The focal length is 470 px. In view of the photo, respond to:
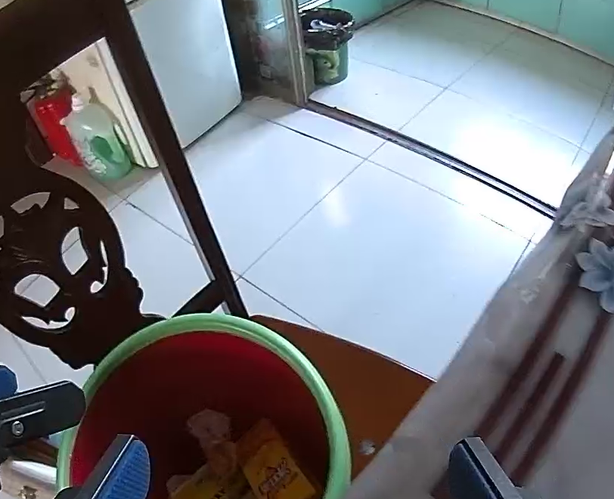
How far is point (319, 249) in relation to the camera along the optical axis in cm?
130.4

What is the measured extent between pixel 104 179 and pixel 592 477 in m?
1.753

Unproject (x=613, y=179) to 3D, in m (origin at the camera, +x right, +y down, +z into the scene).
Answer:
(0.282, -0.074, 0.358)

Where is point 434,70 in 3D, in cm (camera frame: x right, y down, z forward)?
(56.2, -80.8, 190.8)

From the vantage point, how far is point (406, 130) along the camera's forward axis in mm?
1627

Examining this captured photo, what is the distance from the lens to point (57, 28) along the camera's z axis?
1.148 feet

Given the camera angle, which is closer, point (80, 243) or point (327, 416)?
point (327, 416)

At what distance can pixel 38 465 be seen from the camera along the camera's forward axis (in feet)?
1.399

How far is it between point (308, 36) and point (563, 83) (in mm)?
1182

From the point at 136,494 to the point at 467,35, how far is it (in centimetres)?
253.9

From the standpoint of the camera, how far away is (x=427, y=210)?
136.8cm

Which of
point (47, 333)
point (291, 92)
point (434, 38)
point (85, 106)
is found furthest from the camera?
point (434, 38)

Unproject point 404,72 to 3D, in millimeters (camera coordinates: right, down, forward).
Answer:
(422, -781, 1901)

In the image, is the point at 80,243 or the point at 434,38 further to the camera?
the point at 434,38

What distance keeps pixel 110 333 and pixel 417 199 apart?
109.0 cm

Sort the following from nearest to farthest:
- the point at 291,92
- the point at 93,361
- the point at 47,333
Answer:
the point at 47,333
the point at 93,361
the point at 291,92

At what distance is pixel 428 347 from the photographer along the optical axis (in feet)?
3.553

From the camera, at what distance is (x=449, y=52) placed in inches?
79.77

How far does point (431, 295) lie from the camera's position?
117.3 cm

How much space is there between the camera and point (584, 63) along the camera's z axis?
1975mm

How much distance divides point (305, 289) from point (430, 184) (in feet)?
1.810

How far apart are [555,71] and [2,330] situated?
8.267 ft

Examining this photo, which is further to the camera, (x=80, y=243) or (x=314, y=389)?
(x=80, y=243)
